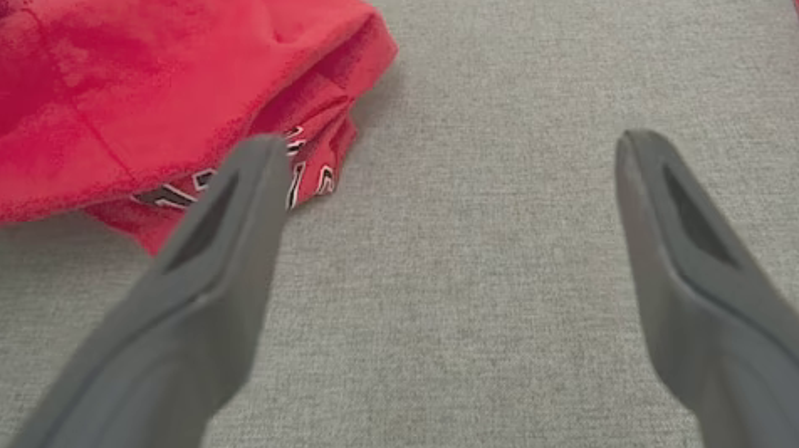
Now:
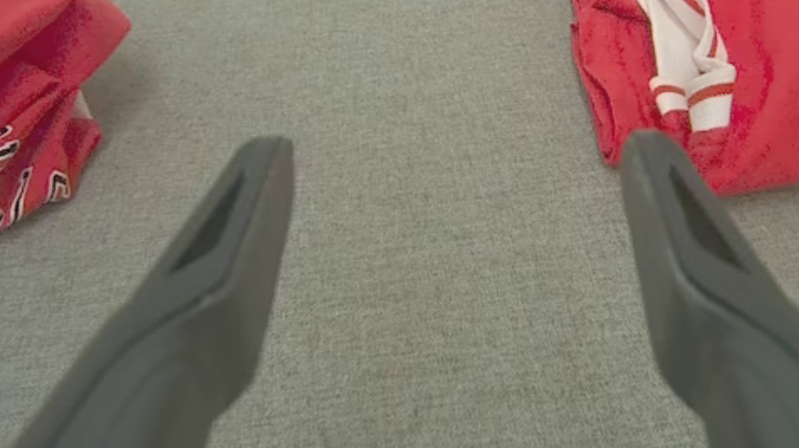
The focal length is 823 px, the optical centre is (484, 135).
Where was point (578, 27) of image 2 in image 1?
out of view
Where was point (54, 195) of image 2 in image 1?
[322, 188]
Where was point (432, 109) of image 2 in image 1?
[671, 131]
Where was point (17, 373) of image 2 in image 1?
[302, 358]
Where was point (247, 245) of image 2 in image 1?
on the gripper
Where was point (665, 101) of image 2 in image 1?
out of view
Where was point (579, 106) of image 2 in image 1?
out of view
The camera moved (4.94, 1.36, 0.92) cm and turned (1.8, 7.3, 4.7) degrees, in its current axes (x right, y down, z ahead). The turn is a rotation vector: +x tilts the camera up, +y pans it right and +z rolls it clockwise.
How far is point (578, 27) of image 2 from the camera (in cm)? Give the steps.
Match in image 1: out of view, so can't triangulate
Depth by eye ≈ 32.9 cm
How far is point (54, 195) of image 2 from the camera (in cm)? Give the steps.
Match in image 1: (322, 188)
Lens distortion: small
Corrected for the turn = (322, 188) rotated by (-1.8, -7.3, -4.7) degrees = (215, 234)
Parallax in x = 215 - 54 = 161 px
Pixels from centre = 215 - 484 = -269 px
Depth = (focal length * move right - pixels from centre * move ahead) / parallax = (823 * 4.94 - (-269) * 0.92) / 161 = (4065.62 - (-247.48)) / 161 = 4313.1 / 161 = 26.8 cm
